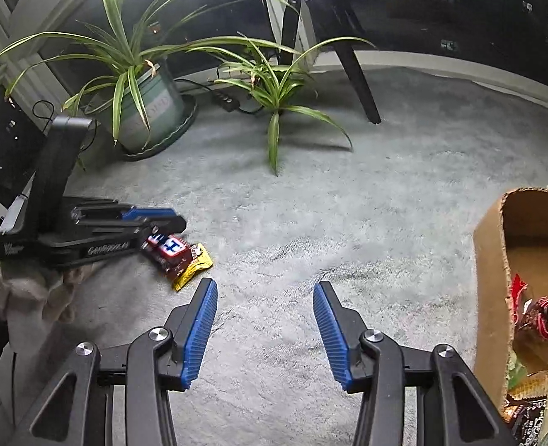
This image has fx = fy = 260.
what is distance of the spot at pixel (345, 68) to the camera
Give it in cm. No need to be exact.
23 cm.
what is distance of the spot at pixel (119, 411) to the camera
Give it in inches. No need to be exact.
7 in.
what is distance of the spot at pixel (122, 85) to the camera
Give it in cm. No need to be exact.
23 cm.
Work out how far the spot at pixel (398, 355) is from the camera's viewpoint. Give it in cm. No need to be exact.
7 cm.
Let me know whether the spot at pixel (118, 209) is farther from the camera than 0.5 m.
No.
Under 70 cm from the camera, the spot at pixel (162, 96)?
Yes.
